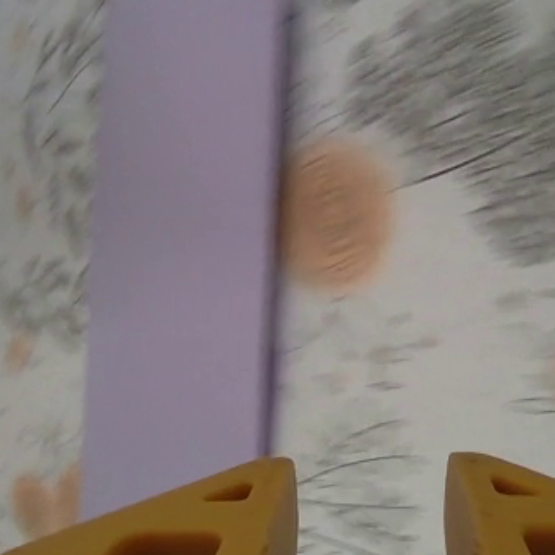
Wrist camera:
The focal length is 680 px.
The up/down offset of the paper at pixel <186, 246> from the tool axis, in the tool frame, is 1.0 in down.
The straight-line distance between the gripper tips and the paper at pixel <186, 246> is 5.6 in.
